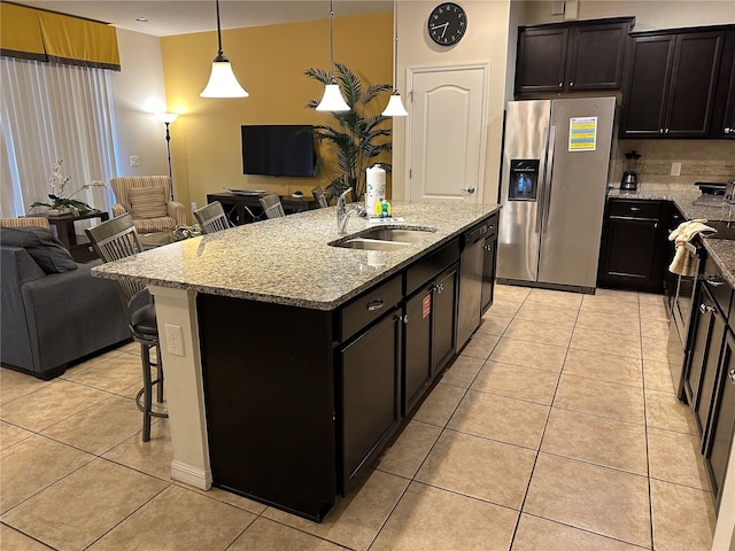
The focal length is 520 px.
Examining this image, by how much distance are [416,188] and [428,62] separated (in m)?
1.20

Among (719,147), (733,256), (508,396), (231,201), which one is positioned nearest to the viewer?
(733,256)

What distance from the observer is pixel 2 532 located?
193cm

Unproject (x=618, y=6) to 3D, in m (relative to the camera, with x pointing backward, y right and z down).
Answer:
(-4.91, 2.37, -2.55)

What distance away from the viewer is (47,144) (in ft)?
19.7

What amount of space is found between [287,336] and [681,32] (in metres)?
4.61

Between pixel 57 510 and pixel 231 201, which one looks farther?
pixel 231 201

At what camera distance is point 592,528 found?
1.94 meters

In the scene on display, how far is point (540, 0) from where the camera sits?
16.9 ft

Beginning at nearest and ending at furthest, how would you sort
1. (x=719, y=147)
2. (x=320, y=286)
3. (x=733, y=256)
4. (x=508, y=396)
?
(x=320, y=286)
(x=733, y=256)
(x=508, y=396)
(x=719, y=147)

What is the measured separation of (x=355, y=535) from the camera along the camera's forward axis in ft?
6.24

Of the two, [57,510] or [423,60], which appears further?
[423,60]

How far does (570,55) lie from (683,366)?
10.4 ft

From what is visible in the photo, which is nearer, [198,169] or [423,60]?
[423,60]

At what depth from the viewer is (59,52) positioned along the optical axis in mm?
5859

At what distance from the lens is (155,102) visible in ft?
23.7

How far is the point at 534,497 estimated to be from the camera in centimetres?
211

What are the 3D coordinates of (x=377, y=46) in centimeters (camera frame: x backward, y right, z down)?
(-594, 11, -263)

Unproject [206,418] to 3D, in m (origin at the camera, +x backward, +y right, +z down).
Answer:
(-2.09, -0.65, 0.58)

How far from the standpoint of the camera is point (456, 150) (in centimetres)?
502

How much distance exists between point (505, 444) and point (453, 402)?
0.46m

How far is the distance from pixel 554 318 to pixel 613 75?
91.4 inches

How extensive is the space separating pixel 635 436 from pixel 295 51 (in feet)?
18.7
